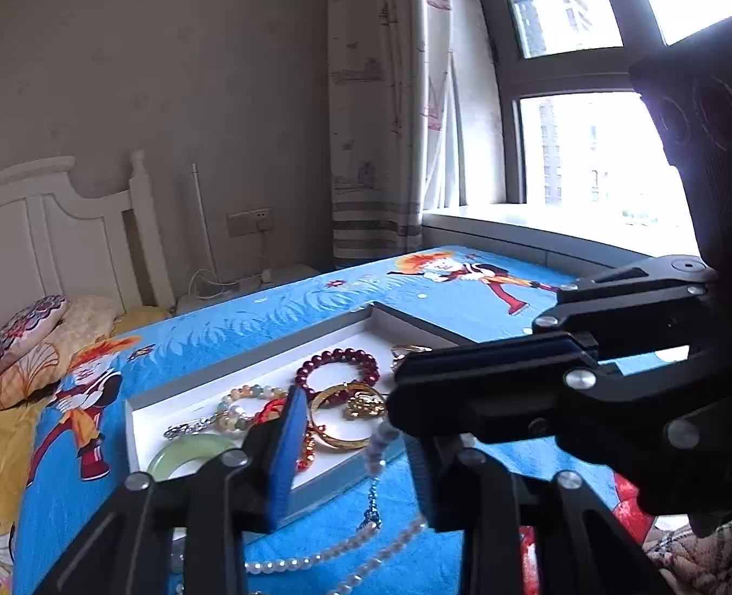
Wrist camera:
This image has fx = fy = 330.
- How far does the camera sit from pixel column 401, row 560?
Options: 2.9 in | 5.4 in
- 5.4 in
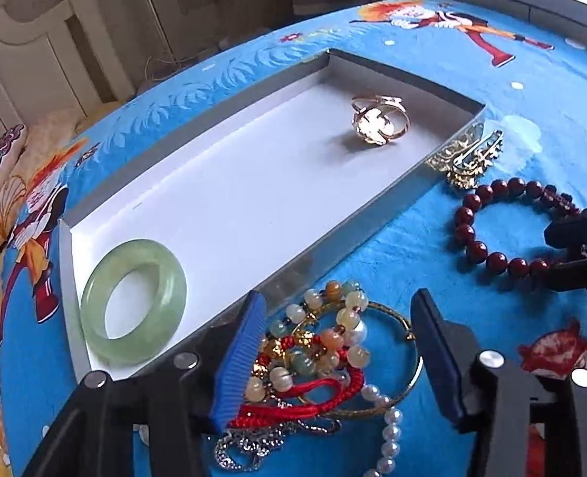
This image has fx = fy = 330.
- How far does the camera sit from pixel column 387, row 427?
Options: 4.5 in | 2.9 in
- 4.5 in
